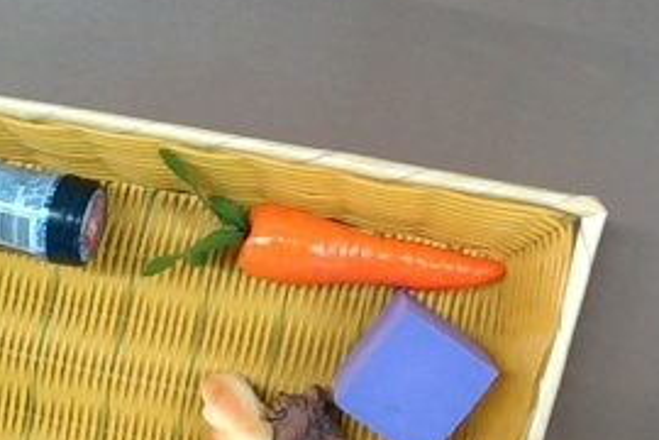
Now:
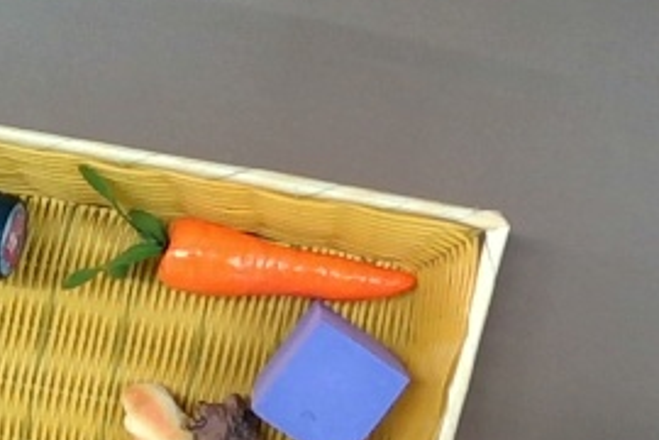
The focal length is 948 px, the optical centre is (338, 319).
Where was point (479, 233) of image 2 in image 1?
[574, 219]
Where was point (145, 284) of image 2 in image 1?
[224, 272]
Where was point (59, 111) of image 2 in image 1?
[139, 95]
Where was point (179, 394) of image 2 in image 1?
[258, 385]
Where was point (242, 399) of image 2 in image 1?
[324, 391]
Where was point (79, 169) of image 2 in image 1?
[159, 153]
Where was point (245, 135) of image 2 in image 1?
[328, 119]
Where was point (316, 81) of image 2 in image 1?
[402, 62]
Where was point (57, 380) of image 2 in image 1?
[135, 369]
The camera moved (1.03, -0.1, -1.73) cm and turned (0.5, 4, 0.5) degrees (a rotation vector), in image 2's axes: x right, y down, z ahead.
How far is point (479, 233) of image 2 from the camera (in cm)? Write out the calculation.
Same point in image 1: (574, 219)
Lens distortion: small
Without the rotation = (574, 219) rotated by (-0.5, -4, -0.5) degrees = (504, 227)
Shift in x = 504 - 479 = 25 px
Pixels from centre = 504 - 338 = 166 px
Depth = (focal length × move right - pixels from centre × move ahead) / shift = (948 × 1.03 - 166 × (-1.73)) / 25 = (976.44 - (-287.18)) / 25 = 1263.62 / 25 = 50.5 cm
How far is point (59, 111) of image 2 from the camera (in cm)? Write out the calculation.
Same point in image 1: (139, 95)
Lens distortion: small
Without the rotation = (139, 95) rotated by (-0.5, -4, -0.5) degrees = (67, 102)
Shift in y = 102 - 111 = -9 px, too small to triangulate
Depth by eye ≈ 54.2 cm
